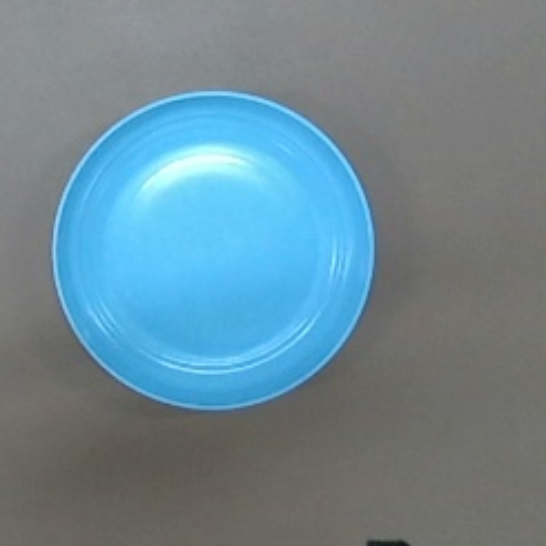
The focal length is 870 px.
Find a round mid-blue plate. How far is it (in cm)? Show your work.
Location: (212, 241)
Endpoints: (54, 250), (373, 250)
Span in pixels = 373 − 54 = 319 px
Actual span ≈ 19.7 cm
Distance = focal length × actual span ÷ span in pixels = 870 × 19.7 ÷ 319 = 53.7 cm
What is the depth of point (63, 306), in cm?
55.9
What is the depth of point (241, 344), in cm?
55.6
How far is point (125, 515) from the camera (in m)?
0.574
